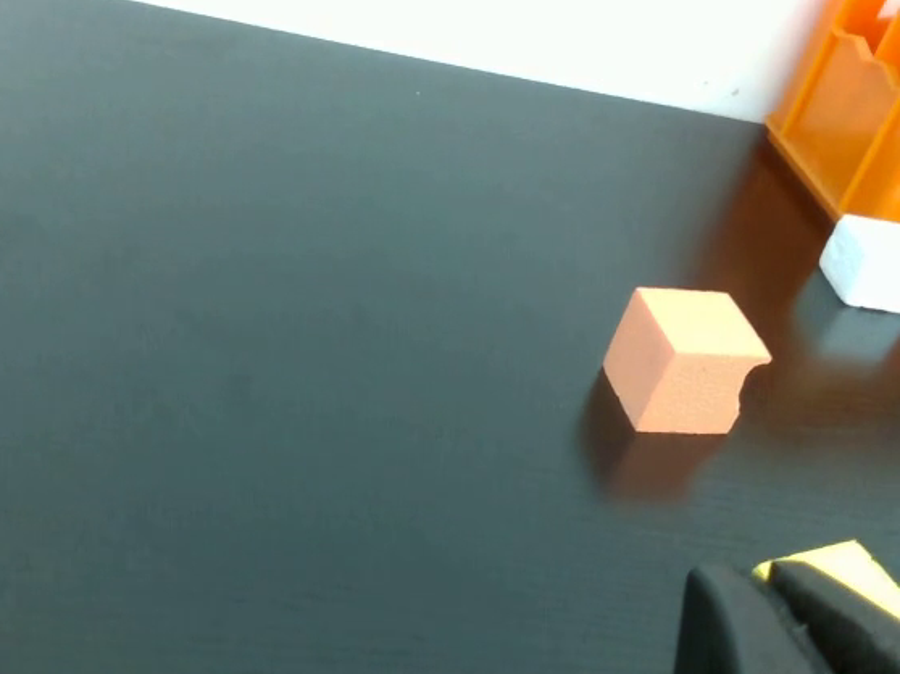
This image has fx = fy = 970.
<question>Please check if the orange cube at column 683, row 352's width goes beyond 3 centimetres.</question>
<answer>Yep.</answer>
